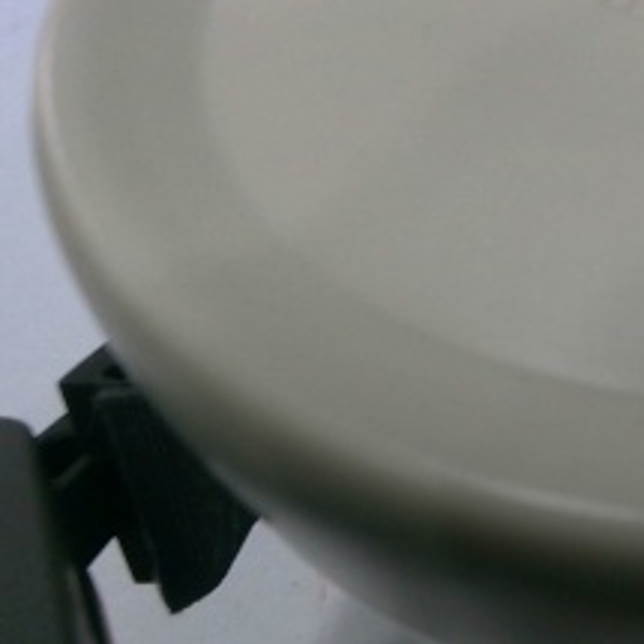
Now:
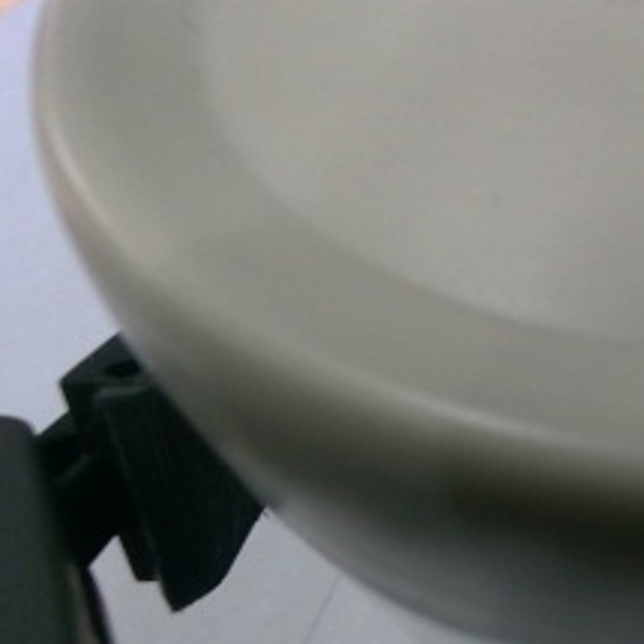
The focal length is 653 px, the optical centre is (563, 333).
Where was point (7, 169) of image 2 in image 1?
out of view
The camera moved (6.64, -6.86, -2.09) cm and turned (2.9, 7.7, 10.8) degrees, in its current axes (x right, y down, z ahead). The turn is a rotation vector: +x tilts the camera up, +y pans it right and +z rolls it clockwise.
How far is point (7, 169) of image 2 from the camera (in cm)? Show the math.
In image 1: out of view, so can't triangulate
Depth: about 27.0 cm
